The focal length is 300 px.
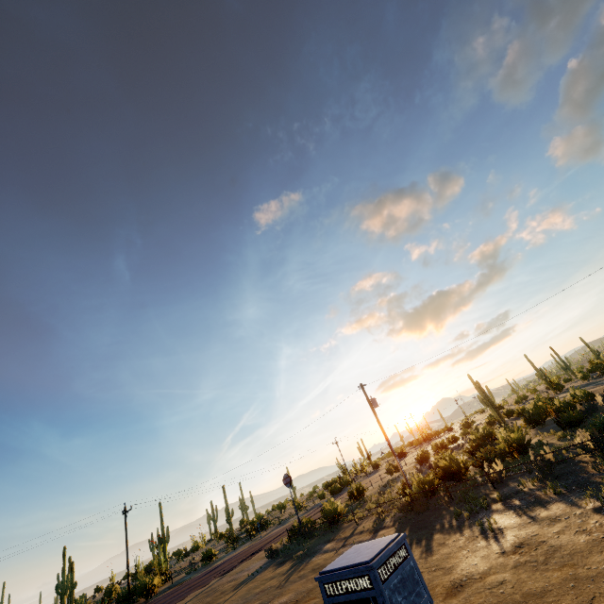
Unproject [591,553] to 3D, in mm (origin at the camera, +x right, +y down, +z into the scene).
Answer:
(7064, 6142, 7375)

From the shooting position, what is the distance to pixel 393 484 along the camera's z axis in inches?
1219

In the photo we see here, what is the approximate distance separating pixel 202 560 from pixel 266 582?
75.1 feet

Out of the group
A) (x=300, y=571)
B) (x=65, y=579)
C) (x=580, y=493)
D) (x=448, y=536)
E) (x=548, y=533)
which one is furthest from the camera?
(x=65, y=579)

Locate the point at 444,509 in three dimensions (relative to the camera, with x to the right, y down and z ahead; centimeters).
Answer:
(766, 1117, 1628)

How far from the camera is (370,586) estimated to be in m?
3.71

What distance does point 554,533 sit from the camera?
9.02 metres

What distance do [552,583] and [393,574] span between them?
6261mm

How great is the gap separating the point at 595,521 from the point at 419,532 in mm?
7672

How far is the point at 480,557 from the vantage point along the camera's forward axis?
950 cm

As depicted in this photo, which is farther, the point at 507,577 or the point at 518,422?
the point at 518,422

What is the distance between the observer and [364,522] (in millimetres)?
21047

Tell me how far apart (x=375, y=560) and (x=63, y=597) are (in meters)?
56.4

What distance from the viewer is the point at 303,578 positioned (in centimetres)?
1473

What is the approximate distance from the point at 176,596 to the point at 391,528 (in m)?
18.1

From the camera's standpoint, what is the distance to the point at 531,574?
7.63 meters

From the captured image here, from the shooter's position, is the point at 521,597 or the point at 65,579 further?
the point at 65,579

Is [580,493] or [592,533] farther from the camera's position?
[580,493]

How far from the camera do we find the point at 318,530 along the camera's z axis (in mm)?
25031

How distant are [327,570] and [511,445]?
69.9ft

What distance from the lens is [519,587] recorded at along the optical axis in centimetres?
732

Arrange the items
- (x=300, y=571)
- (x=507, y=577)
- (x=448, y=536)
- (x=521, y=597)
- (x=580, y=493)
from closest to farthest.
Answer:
(x=521, y=597)
(x=507, y=577)
(x=580, y=493)
(x=448, y=536)
(x=300, y=571)

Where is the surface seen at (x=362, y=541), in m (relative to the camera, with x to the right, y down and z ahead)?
(3.35, 13.16, 16.61)
